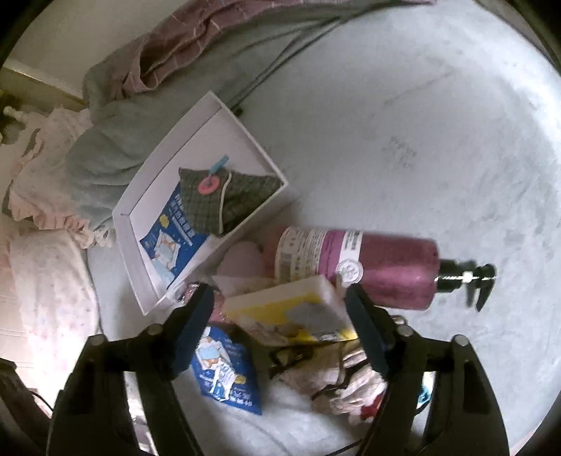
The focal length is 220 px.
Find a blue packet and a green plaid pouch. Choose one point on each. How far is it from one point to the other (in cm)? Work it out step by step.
Blue packet: pixel (168, 242), depth ≈ 27.9 cm
Green plaid pouch: pixel (231, 196), depth ≈ 20.2 cm
Offset in the image plane ≈ 12.2 cm
Depth offset = 27.9 - 20.2 = 7.7 cm
Straight-line distance = √(offset in the image plane² + depth offset²) = √(12.2² + 7.7²) = 14.4 cm
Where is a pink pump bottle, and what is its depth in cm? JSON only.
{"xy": [368, 267], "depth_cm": 13.2}
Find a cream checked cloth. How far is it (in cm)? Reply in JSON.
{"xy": [347, 382], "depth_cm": 11.5}
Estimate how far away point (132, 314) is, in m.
0.326
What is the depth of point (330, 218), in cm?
19.7
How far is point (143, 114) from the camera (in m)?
0.248
